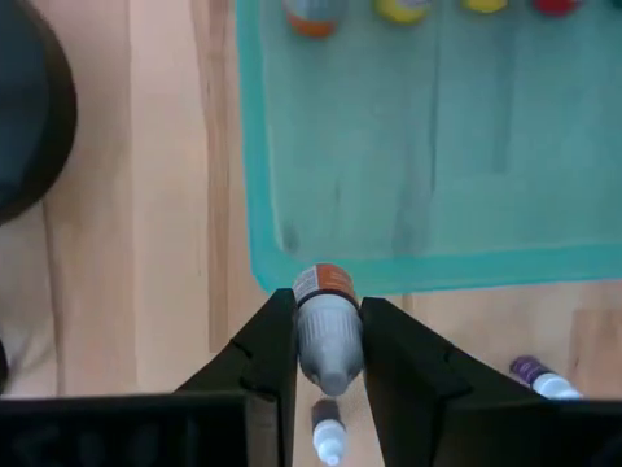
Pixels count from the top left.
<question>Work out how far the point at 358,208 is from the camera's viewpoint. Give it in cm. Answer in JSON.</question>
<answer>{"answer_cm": 24.5}</answer>
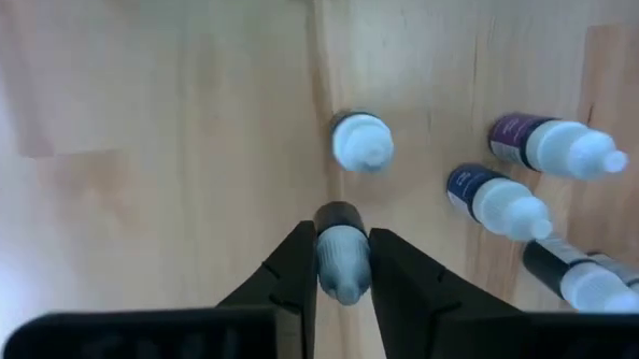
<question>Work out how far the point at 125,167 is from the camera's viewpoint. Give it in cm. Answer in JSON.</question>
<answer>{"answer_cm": 13.6}</answer>
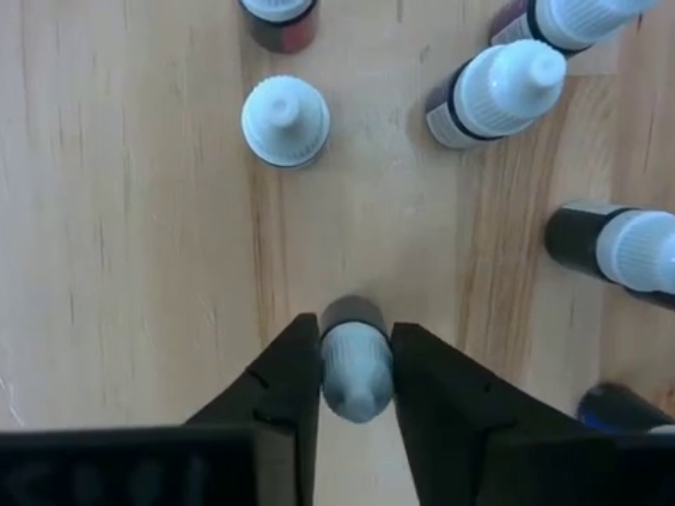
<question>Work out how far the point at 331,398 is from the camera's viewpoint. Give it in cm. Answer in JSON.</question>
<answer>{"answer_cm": 9.2}</answer>
